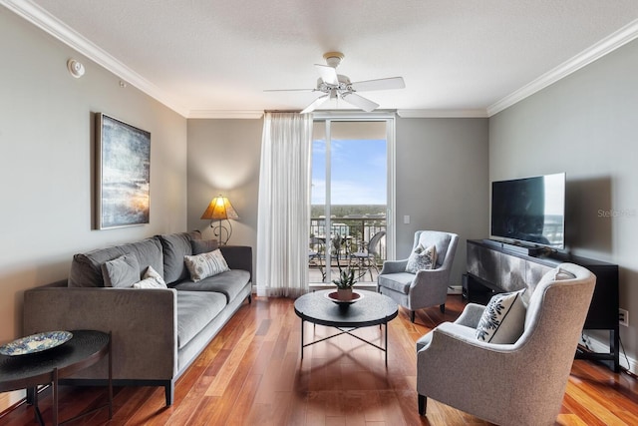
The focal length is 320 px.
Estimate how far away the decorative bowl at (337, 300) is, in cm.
281.4
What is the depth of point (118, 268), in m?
2.377
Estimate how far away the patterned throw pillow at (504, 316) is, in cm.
177.5
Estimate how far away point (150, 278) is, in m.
2.650
